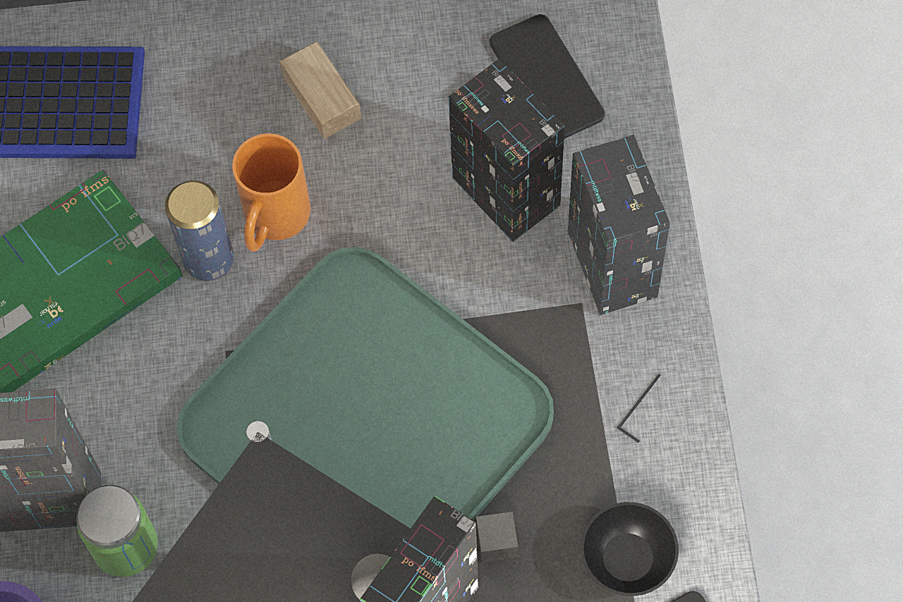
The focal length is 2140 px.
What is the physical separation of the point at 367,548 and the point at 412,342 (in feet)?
1.750

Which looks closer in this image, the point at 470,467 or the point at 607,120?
the point at 470,467

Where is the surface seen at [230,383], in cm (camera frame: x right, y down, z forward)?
(-22.3, 8.3, 215.3)

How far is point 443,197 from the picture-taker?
7.329 ft

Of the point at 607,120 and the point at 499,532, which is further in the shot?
the point at 607,120

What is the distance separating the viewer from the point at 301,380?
215.3 cm

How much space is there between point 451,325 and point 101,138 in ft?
1.396

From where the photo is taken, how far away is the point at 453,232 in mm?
2218

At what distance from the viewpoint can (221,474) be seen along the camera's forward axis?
211.5 cm

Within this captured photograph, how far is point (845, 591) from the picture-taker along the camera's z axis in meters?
2.779

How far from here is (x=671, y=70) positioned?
121.64 inches

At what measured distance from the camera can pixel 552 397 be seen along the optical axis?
7.030 feet

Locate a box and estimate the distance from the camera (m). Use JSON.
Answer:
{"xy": [617, 224], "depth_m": 2.019}

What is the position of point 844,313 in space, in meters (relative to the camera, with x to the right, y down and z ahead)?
(0.540, 0.017, 2.933)

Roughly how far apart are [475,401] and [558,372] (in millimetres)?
90

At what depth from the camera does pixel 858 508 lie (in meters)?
2.822

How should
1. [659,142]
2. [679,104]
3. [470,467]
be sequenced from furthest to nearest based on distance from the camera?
1. [679,104]
2. [659,142]
3. [470,467]

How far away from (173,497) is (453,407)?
0.956ft

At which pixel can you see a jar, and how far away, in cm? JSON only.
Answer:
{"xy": [116, 531], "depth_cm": 198.9}
